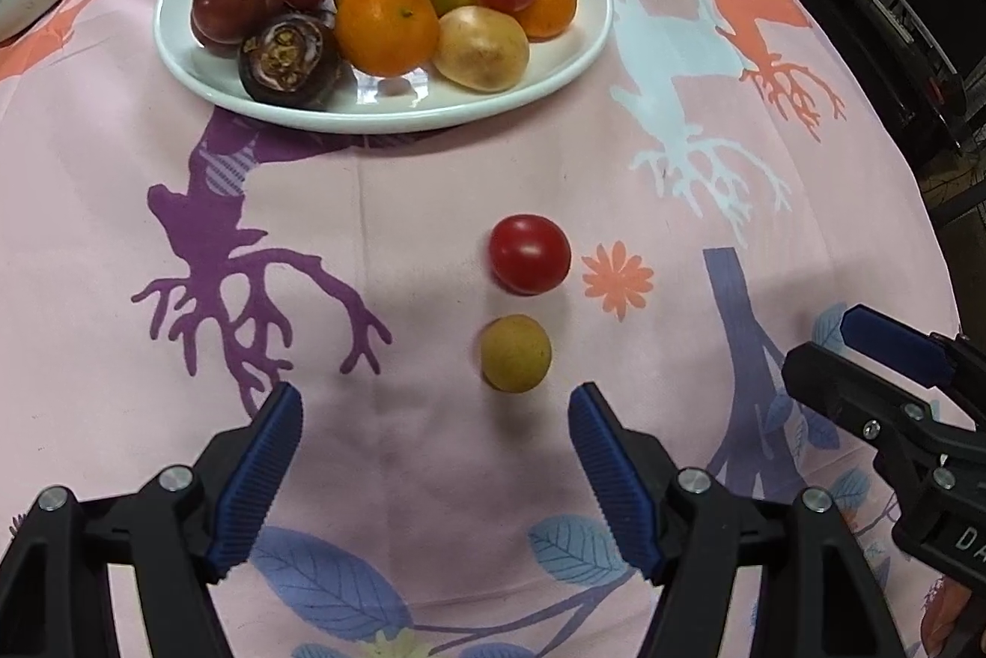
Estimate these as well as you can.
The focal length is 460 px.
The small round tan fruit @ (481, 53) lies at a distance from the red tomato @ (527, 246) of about 3.4 inches.
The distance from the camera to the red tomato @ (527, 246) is 6.5 inches.
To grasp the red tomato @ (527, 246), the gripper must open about 1.2 inches.
